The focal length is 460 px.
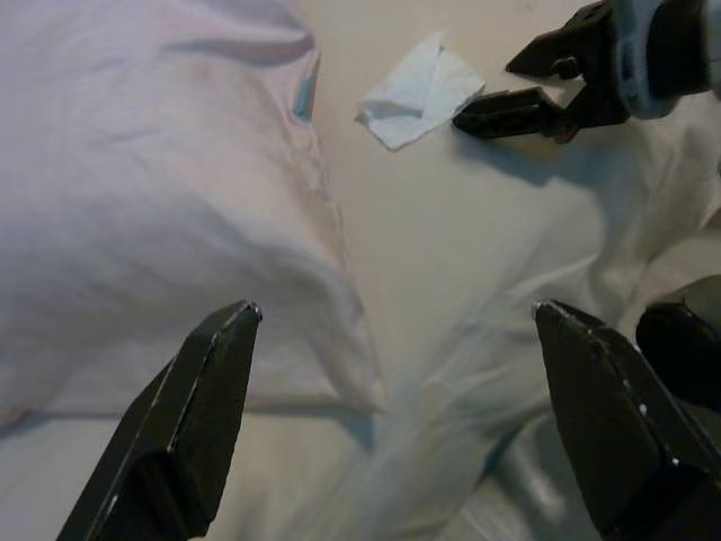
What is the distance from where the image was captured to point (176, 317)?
0.210 metres

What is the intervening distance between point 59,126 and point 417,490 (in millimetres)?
254

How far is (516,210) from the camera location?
283mm

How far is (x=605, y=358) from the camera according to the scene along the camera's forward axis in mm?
82

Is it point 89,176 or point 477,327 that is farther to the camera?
point 477,327

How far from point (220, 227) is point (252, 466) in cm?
12.3

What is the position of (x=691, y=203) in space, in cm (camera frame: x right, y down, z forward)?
(26.9, -5.4, 38.0)

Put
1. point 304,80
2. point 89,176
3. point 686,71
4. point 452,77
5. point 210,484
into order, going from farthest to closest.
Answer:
point 452,77, point 304,80, point 686,71, point 89,176, point 210,484

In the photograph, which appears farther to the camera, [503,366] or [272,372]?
[503,366]

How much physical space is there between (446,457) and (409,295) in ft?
0.315

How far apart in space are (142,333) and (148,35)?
147mm

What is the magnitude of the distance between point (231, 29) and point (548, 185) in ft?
0.675

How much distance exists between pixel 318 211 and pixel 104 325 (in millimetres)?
114

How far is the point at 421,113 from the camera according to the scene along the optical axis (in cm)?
33.7

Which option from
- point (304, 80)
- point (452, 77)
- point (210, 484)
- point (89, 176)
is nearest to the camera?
point (210, 484)

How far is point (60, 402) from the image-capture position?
25.1 centimetres

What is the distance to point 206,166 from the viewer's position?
0.195 meters

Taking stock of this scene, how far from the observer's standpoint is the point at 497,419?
28.8 centimetres

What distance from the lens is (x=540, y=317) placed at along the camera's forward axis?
110mm

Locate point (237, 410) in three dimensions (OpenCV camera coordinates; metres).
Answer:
(-0.027, 0.030, 0.096)

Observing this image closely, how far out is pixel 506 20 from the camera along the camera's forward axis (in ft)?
1.298

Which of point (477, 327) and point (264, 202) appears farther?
point (477, 327)

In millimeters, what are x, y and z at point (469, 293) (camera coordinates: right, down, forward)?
(59, 14, 262)
